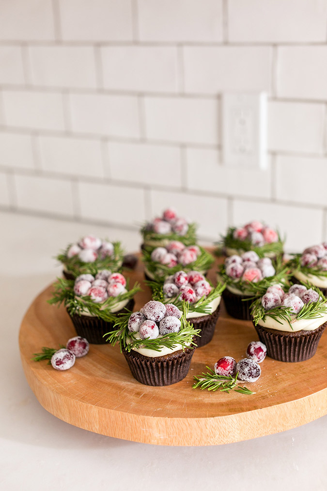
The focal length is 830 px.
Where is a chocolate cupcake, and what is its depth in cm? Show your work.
Position in the image: (156, 343)
Opposite edges: (138, 311), (178, 381)
Size in the image = √((178 − 138)² + (381 − 311)²) = 81 px
True size ≈ 7.8 cm
Distance from the camera = focal length × true size / size in the image = 830 × 7.8 / 81 = 79.9 cm
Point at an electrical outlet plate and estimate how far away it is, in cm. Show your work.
Position in the image: (244, 129)
Opposite edges: (243, 92), (246, 166)
Size in the image = √((246 − 243)² + (166 − 92)²) = 74 px
True size ≈ 10.6 cm
Distance from the camera = focal length × true size / size in the image = 830 × 10.6 / 74 = 118.9 cm
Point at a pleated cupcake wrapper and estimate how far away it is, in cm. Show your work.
Position in the image: (290, 343)
Opposite edges: (261, 341), (317, 343)
Size in the image = √((317 − 261)² + (343 − 341)²) = 56 px
True size ≈ 5.6 cm
Distance from the camera = focal length × true size / size in the image = 830 × 5.6 / 56 = 83.0 cm
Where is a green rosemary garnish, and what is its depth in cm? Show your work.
Position in the image: (155, 343)
Opposite edges: (103, 336), (198, 334)
Size in the image = √((198 − 103)² + (336 − 334)²) = 95 px
True size ≈ 9.3 cm
Distance from the camera = focal length × true size / size in the image = 830 × 9.3 / 95 = 81.3 cm
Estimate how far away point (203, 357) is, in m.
0.86
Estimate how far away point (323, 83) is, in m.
1.11
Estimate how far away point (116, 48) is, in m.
1.27
